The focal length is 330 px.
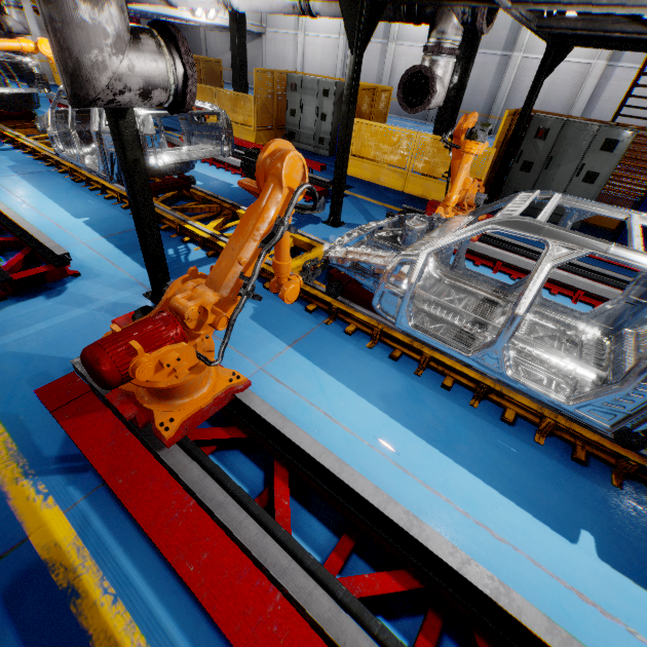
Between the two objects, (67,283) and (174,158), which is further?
(174,158)

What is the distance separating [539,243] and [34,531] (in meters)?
9.03

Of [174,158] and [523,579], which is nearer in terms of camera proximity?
[523,579]

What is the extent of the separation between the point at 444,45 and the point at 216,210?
4649mm

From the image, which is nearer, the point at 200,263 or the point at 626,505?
the point at 626,505

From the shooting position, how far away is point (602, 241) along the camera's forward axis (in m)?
2.41

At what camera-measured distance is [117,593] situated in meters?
2.02

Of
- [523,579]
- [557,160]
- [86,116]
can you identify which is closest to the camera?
[523,579]

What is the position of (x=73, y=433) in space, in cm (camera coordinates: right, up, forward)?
(-163, -72, 214)

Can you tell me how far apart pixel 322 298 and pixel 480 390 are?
2154mm

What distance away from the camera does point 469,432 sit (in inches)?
126

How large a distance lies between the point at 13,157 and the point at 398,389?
10734mm

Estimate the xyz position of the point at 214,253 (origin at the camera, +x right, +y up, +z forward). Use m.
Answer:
(-1.77, 1.14, 5.33)

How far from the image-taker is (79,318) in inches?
153

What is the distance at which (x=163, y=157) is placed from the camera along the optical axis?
529cm

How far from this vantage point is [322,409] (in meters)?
3.24

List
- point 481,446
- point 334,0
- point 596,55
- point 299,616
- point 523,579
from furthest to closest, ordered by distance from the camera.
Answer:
point 596,55, point 334,0, point 481,446, point 523,579, point 299,616

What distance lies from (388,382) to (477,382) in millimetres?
983

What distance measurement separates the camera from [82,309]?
4.01 m

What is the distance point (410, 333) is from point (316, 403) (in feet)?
4.00

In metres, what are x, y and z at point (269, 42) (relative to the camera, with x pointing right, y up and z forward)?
(-4.44, 23.16, 27.11)

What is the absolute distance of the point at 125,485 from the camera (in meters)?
1.93

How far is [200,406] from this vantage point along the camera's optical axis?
257 cm
